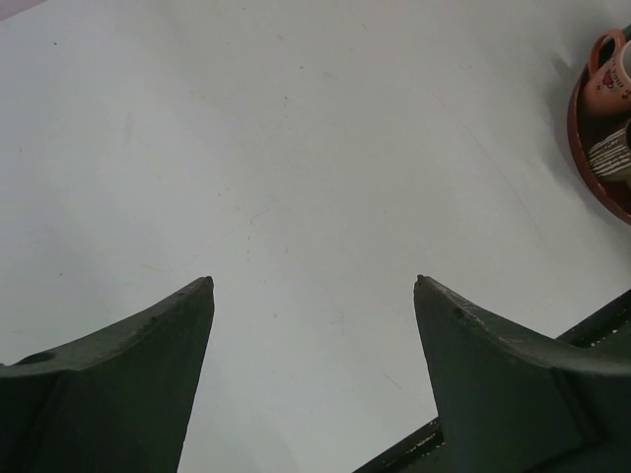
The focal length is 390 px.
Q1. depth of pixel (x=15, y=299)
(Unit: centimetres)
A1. 44.3 centimetres.

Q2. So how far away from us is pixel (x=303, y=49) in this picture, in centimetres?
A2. 50.5 centimetres.

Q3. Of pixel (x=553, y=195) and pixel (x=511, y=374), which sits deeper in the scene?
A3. Pixel (x=553, y=195).

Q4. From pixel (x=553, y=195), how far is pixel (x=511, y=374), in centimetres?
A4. 49.6 centimetres.

